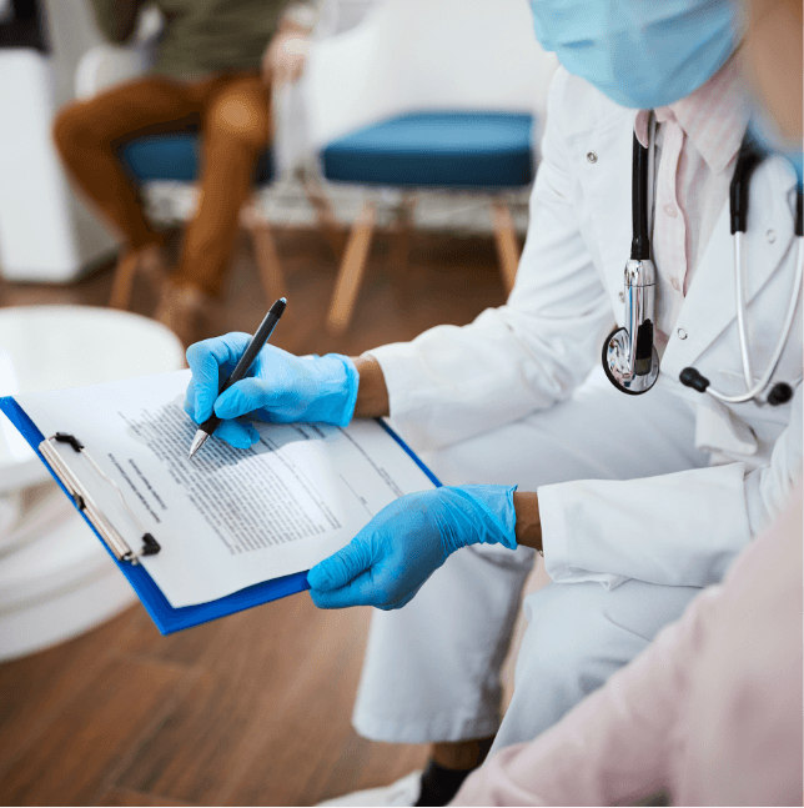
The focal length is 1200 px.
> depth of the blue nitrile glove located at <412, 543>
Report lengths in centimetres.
88.9 cm or so.
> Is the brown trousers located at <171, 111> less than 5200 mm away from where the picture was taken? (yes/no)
Yes
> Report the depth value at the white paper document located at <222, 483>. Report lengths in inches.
It's 35.0 in away.
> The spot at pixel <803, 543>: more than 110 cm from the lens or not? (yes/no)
No
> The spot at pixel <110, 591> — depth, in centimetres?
Approximately 144.5 cm.
